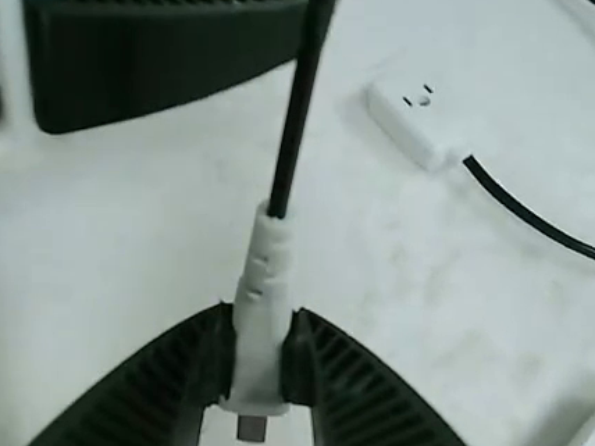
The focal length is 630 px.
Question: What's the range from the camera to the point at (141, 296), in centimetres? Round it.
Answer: 27 cm.

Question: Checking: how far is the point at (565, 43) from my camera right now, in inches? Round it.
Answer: 13 in.

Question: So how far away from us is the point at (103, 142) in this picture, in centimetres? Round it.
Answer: 31 cm.

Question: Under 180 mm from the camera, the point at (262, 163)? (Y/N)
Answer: N.

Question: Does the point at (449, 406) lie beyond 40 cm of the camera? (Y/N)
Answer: N.

